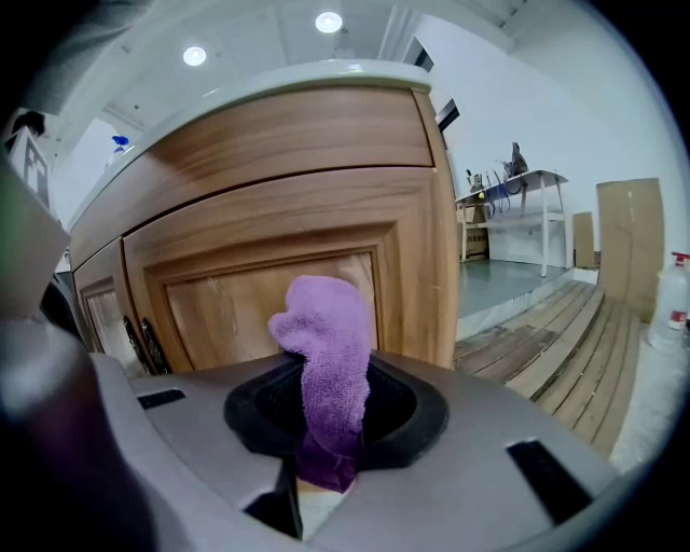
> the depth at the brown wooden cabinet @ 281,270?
9.8 cm.
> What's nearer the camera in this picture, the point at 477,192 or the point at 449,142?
The point at 477,192.
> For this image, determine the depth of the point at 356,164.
8.9 cm.
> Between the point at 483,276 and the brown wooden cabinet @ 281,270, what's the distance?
146.4 cm.
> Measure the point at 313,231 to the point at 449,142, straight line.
394.0 cm.
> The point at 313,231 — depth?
9.2 cm.
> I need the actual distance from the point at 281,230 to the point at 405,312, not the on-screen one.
9.4 cm.
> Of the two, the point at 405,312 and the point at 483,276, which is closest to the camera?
The point at 405,312.
